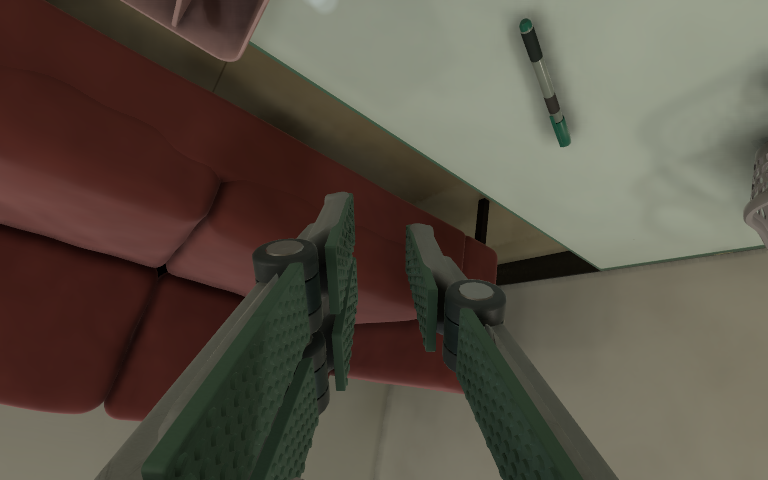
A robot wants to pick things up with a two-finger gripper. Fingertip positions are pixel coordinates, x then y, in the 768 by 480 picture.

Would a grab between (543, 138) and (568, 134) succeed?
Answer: No

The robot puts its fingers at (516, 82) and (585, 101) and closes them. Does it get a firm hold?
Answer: Yes

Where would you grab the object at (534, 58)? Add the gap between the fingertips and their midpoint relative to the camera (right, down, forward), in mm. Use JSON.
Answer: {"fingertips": [[529, 90], [568, 79]], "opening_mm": 31, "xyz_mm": [139, -131, 322]}

